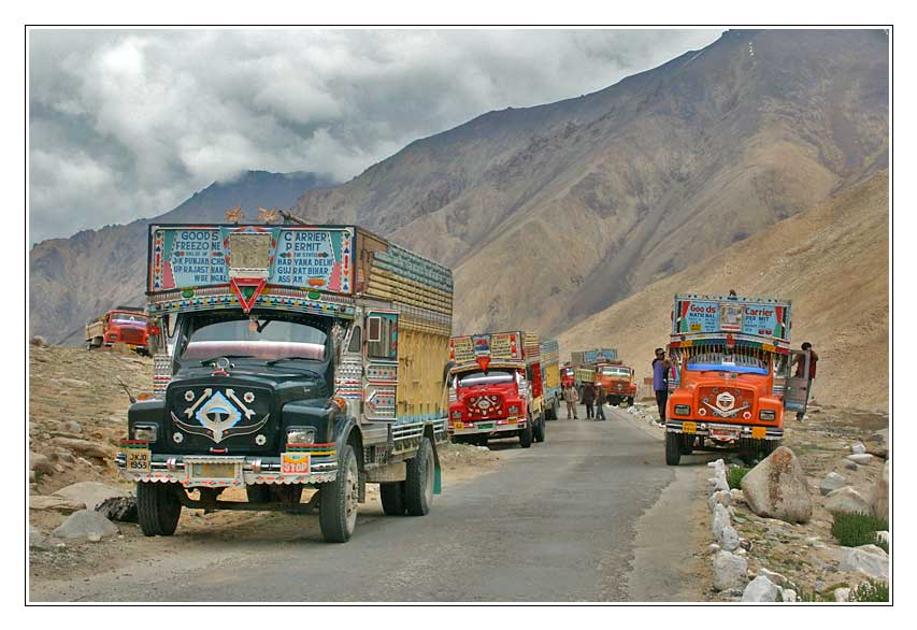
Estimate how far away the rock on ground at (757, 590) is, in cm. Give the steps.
Edge pixels: (742, 592), (778, 592)
Real size ≈ 28.3 cm
Size in pixels = 778 − 742 = 36 px
Focal length ≈ 1160 px
Distance from the camera = focal length × real size / size in pixels = 1160 × 28.3 / 36 = 911.9 cm
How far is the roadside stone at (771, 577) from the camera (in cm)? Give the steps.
Edge pixels: (757, 570), (789, 585)
Real size ≈ 31.2 cm
Size in pixels = √((789 − 757)² + (585 − 570)²) = 35 px
Distance from the camera = focal length × real size / size in pixels = 1160 × 31.2 / 35 = 1034.1 cm
